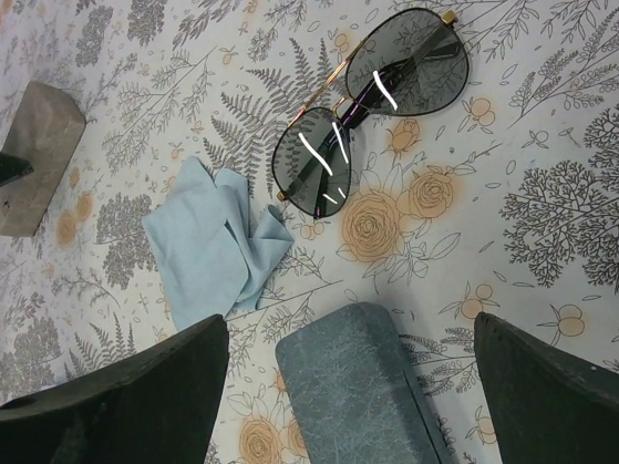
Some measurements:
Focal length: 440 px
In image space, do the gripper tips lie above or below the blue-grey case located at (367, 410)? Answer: Above.
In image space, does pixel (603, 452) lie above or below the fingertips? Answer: Below.
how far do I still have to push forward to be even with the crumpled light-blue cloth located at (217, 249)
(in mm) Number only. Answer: 134
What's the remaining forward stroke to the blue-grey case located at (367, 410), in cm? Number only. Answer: 0.5
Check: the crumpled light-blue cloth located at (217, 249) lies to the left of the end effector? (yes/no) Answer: Yes.
